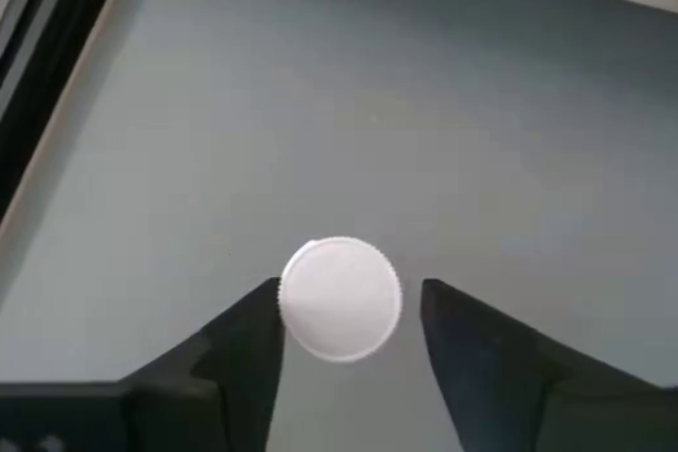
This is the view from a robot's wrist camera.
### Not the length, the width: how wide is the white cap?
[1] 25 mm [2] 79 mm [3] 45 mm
[1]

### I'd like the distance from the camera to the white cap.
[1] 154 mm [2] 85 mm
[2]

